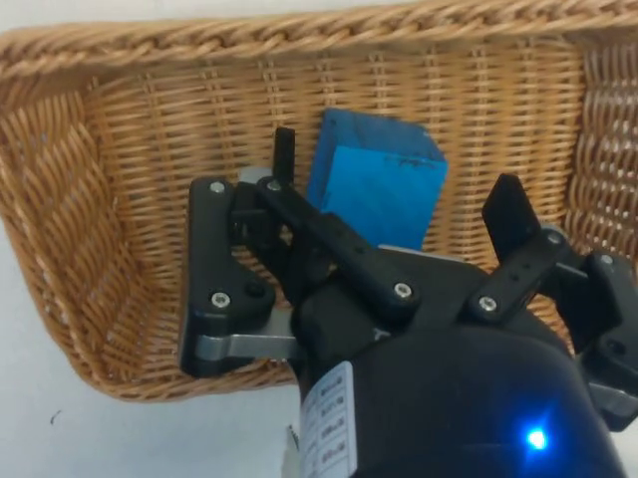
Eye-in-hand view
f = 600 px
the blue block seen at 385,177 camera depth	10 inches.
